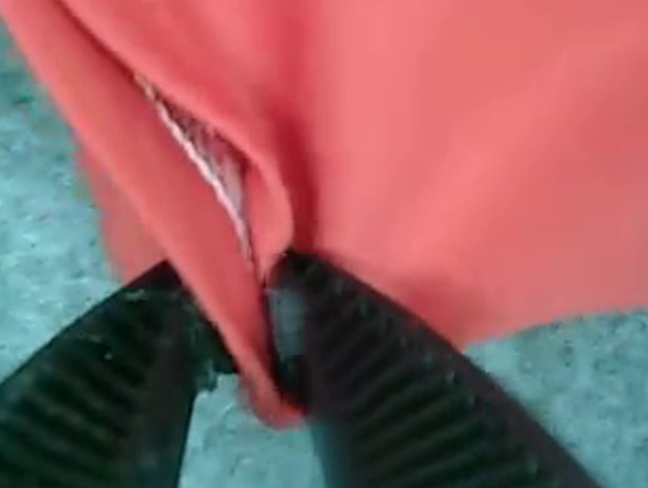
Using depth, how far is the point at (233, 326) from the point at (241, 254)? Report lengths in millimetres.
10
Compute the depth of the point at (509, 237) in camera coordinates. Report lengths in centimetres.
13
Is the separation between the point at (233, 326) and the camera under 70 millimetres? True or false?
false
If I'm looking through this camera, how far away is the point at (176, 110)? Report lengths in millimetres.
121
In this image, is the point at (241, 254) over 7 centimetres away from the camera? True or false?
true
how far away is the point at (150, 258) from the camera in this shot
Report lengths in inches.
5
